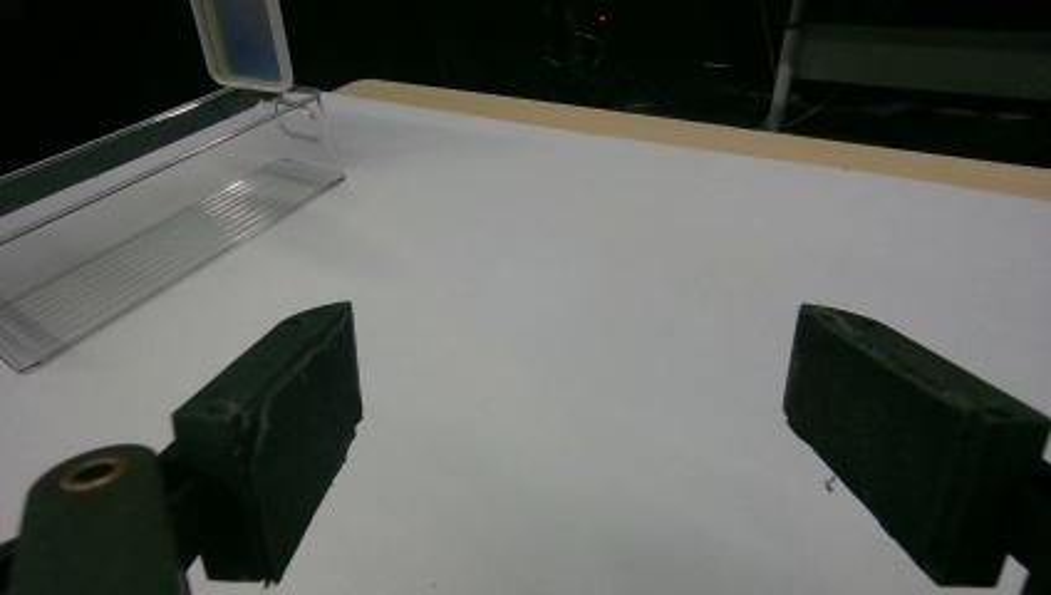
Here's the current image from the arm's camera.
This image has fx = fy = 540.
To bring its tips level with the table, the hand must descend 12 cm.
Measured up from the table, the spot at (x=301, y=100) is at 7 cm.
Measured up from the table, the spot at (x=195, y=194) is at 0 cm.
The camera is 20 cm above the table.
